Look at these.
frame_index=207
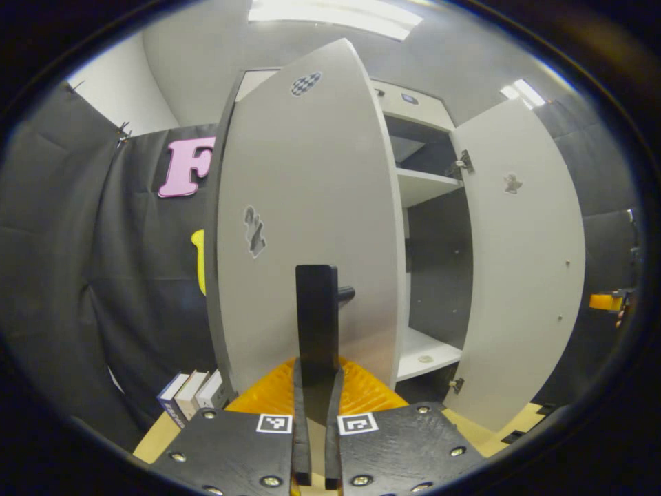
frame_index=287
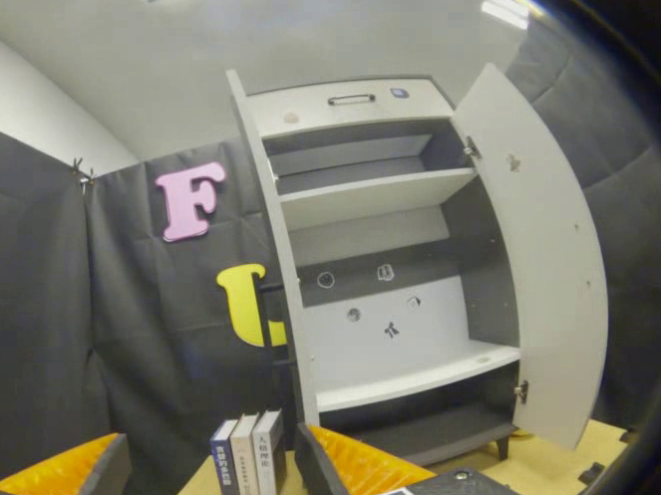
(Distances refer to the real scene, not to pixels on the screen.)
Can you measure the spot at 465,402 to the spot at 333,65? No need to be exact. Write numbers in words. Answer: Two hundred thirty-four centimetres
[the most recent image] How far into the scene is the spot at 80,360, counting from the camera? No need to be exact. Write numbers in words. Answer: Seventy-five centimetres
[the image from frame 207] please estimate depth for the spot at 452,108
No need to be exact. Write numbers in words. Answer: Forty-three centimetres
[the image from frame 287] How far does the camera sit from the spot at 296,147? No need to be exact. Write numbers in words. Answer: Seventy-eight centimetres
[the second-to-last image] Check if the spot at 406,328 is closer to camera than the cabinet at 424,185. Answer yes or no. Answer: No
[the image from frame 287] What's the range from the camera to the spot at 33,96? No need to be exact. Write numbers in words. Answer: One hundred three centimetres
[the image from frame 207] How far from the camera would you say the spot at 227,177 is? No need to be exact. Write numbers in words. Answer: Twenty-nine centimetres
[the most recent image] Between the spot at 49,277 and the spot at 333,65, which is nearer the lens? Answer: The spot at 49,277
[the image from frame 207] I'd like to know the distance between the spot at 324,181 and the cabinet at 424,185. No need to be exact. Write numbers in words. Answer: Forty centimetres
